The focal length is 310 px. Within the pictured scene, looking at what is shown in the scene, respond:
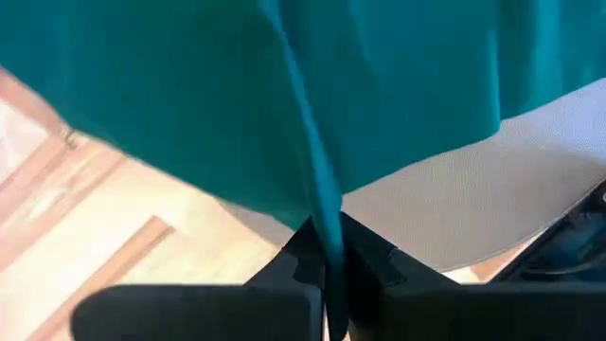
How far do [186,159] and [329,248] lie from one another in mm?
109

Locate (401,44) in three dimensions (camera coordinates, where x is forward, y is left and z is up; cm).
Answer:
(16.3, -5.2, 6.9)

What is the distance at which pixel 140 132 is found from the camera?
5.81 inches

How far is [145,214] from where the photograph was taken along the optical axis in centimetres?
15.9

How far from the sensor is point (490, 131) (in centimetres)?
19.6

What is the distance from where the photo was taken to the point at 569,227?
0.24 meters

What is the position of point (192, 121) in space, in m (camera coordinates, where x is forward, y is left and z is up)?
(0.152, 0.056, 0.026)

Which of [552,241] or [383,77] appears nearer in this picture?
[383,77]

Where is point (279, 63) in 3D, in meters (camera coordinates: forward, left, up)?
(0.152, 0.013, 0.054)

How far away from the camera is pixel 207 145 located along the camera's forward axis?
0.518ft

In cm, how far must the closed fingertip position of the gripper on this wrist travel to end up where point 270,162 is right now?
7.0

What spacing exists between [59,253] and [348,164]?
16.1 centimetres

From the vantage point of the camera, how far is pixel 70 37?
126 mm

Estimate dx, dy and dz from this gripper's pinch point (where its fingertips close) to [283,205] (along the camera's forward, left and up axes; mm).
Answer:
(68, 23, 1)

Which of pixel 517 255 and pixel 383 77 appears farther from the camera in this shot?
pixel 517 255

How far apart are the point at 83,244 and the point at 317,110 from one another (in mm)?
141

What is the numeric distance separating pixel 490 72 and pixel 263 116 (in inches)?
5.35

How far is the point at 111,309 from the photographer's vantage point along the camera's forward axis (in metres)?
0.03

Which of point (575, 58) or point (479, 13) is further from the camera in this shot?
point (575, 58)

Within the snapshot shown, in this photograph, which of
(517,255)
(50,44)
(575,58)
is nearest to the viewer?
(50,44)

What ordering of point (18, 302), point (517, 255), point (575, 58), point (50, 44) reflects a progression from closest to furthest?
point (50, 44)
point (18, 302)
point (575, 58)
point (517, 255)

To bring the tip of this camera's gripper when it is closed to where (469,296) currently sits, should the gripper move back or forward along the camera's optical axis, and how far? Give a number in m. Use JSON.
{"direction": "back", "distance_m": 0.075}

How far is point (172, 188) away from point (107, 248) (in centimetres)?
4.8

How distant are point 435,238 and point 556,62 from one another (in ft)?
0.45

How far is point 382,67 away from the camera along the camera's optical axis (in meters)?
0.17

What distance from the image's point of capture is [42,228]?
14.8cm

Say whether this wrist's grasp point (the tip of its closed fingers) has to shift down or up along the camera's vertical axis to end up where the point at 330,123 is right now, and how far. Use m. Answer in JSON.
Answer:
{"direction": "up", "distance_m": 0.047}
